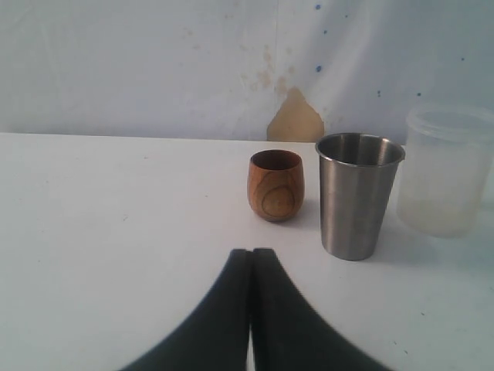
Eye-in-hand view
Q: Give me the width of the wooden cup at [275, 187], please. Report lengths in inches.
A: It's about 2.8 inches across.
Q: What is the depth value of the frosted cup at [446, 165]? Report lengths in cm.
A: Approximately 42.5 centimeters.
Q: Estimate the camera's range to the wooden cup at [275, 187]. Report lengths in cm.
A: It's 46.0 centimeters away.
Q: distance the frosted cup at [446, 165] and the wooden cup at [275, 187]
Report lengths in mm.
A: It comes to 192 millimeters.
